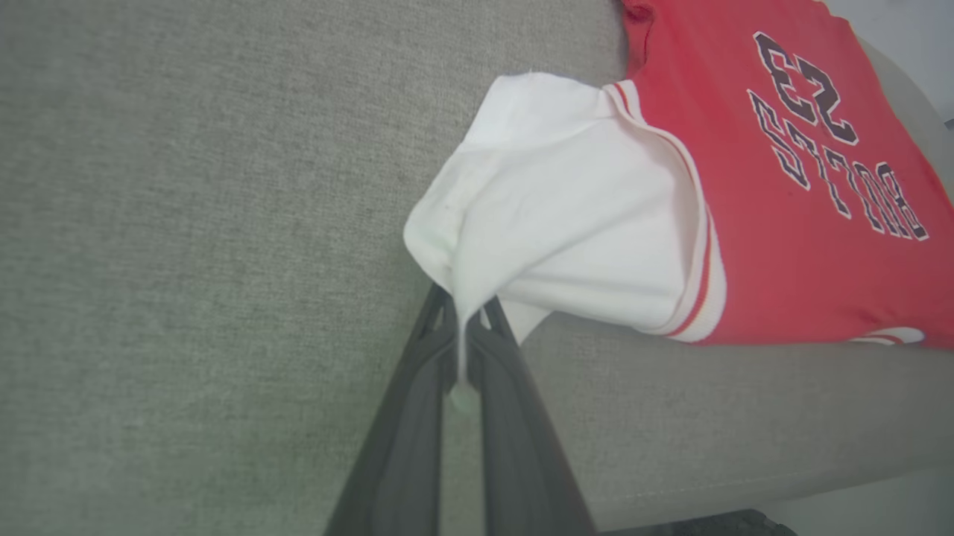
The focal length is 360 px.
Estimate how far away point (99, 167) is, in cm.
10.9
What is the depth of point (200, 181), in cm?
11.6
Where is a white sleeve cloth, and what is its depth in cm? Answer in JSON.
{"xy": [551, 225], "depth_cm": 12.4}
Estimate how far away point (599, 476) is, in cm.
14.0
